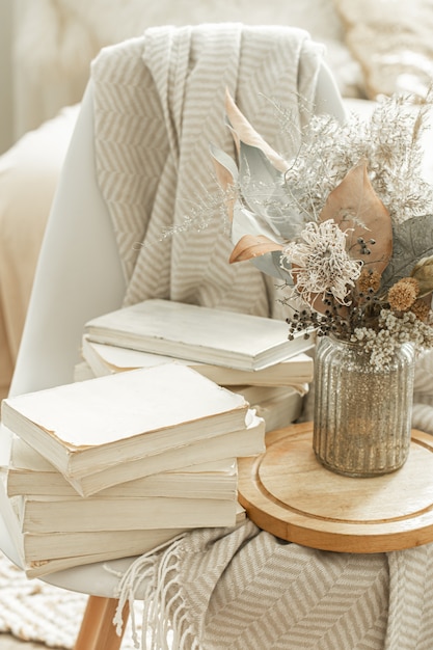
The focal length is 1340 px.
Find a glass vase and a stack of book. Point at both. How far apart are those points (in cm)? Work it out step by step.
Glass vase: at (361, 409), depth ≈ 130.3 cm
Stack of book: at (206, 352), depth ≈ 142.4 cm
Offset in the image plane ≈ 16.2 cm
Depth offset = 142.4 − 130.3 = 12.1 cm
Straight-line distance = √(offset in the image plane² + depth offset²) = √(16.2² + 12.1²) = 20.2 cm
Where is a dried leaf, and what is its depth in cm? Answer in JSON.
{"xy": [361, 217], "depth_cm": 124.2}
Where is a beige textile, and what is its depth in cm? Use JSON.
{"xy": [178, 157], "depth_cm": 159.6}
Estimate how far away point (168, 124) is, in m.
1.578
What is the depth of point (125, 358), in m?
1.455
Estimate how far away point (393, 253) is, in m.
1.273
